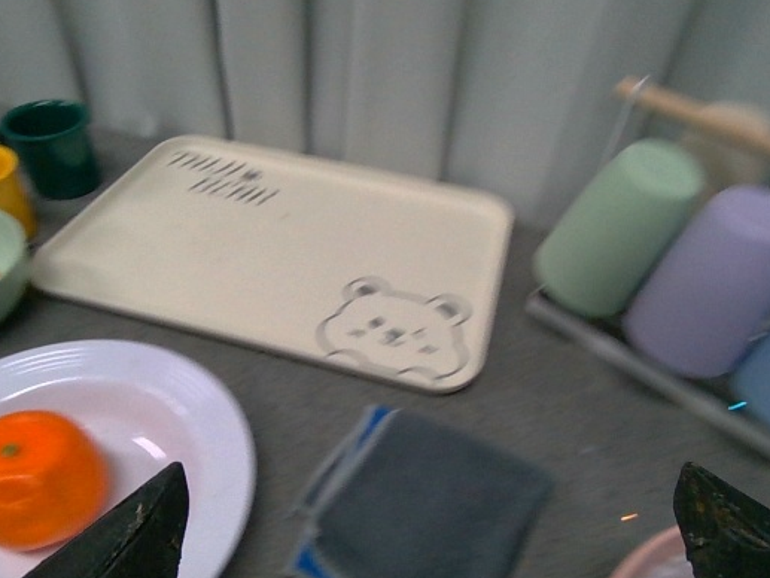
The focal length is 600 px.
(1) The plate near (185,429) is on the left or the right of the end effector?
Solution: Left.
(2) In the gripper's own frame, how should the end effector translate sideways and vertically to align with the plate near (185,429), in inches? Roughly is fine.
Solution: Left 5 inches and down 7 inches.
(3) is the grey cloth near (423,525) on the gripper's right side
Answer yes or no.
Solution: Yes.
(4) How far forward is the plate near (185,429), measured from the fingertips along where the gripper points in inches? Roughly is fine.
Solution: ~9 inches.
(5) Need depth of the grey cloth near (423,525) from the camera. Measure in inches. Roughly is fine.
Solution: ~14 inches.
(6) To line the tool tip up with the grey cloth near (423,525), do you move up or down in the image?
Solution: Down.
